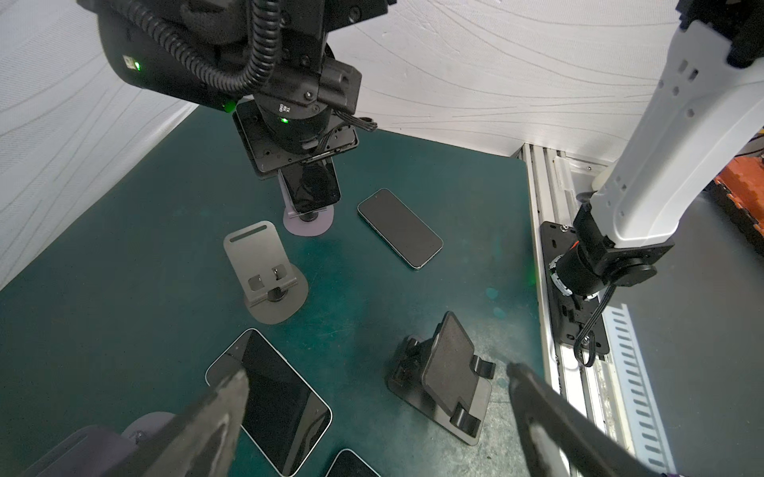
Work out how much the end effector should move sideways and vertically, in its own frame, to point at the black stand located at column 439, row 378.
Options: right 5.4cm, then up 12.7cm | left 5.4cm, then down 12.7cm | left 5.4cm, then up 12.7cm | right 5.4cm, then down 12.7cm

right 5.4cm, then down 12.7cm

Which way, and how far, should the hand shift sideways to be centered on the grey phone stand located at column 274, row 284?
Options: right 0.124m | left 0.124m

left 0.124m

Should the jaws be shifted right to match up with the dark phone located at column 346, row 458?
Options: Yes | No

No

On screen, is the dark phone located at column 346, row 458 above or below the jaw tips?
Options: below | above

below

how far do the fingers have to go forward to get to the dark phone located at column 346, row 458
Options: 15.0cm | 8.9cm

8.9cm

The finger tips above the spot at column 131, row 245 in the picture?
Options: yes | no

no

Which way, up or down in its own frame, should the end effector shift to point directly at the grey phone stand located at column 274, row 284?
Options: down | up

down

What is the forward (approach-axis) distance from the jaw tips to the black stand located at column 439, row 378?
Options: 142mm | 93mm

93mm

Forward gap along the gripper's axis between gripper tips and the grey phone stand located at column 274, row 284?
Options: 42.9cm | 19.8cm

19.8cm

